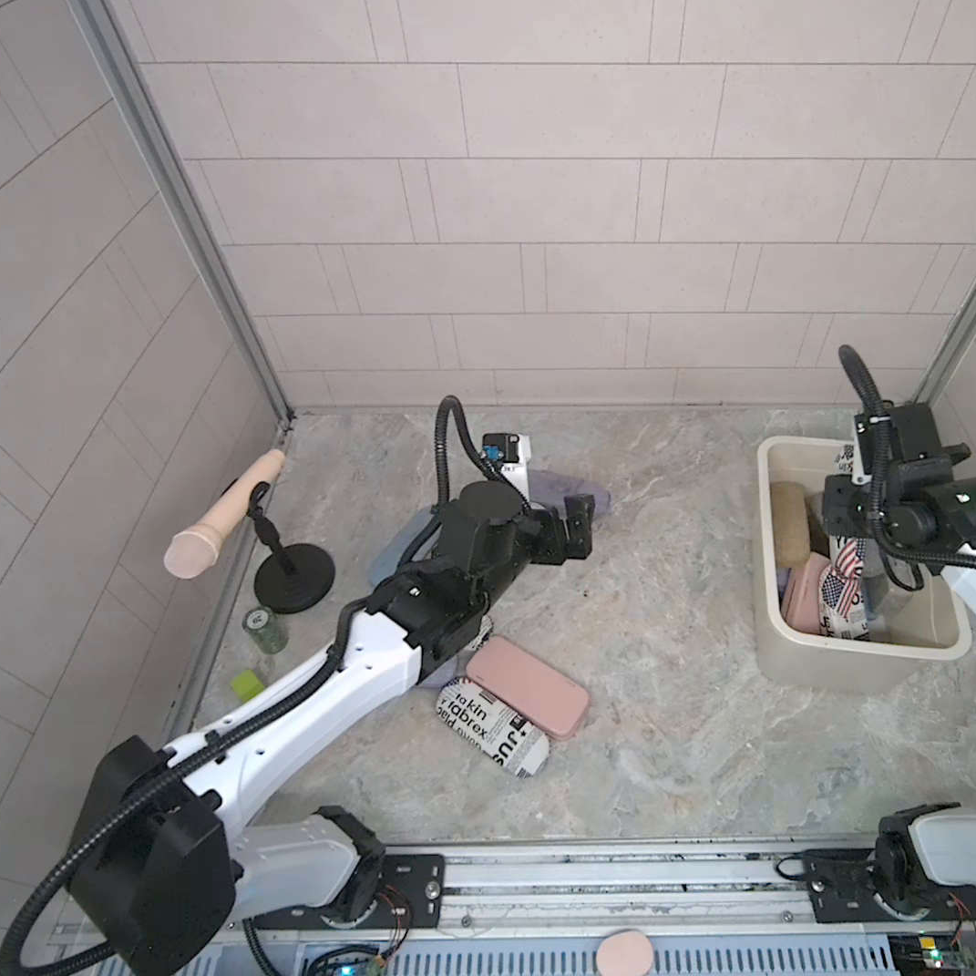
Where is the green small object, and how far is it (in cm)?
(269, 632), 87.5 cm
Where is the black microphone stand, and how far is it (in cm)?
(288, 581), 96.5 cm
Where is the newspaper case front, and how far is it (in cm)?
(518, 747), 81.3 cm
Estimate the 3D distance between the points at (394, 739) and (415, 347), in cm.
63.7
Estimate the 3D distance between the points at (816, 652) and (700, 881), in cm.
28.9
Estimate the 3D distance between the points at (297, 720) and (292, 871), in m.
0.180
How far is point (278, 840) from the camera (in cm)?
54.5
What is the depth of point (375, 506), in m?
1.084
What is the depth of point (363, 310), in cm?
110.2
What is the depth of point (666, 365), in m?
1.197
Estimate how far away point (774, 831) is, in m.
0.787
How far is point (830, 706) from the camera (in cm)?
87.9
